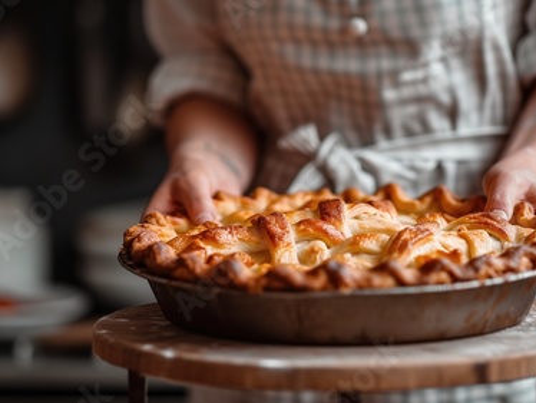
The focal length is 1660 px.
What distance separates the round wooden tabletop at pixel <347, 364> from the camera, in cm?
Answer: 98.7 cm
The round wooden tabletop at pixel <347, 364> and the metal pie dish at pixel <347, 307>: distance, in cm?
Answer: 4.7 cm
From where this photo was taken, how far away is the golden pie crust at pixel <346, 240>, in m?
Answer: 1.130 m
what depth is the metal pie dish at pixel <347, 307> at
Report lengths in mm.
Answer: 1021 mm
